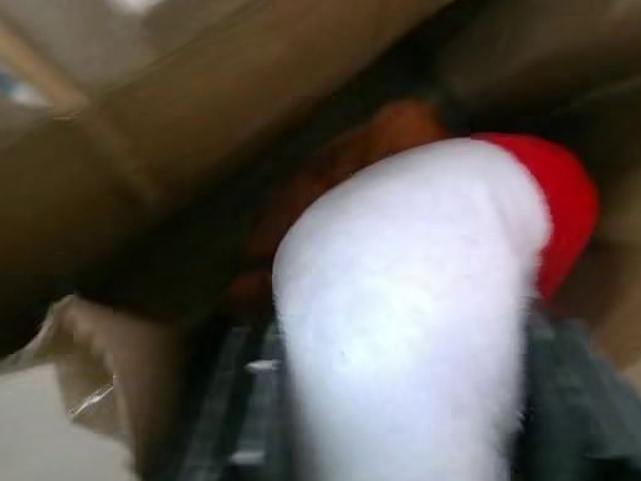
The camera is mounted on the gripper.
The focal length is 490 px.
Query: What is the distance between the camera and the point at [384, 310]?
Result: The point at [384, 310] sits 6.0 cm from the camera.
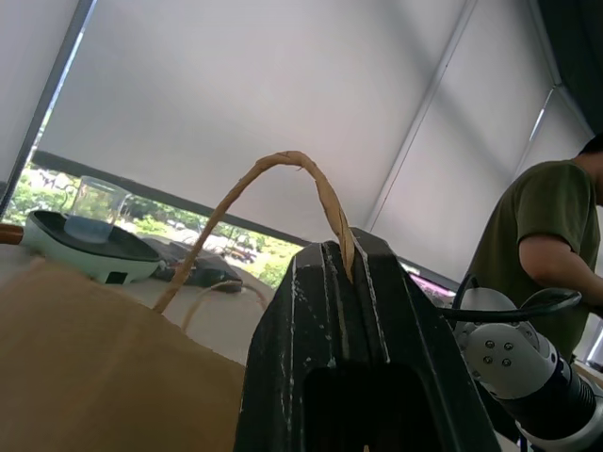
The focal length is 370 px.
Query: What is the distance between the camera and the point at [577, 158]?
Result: The point at [577, 158] sits 103.5 cm from the camera.
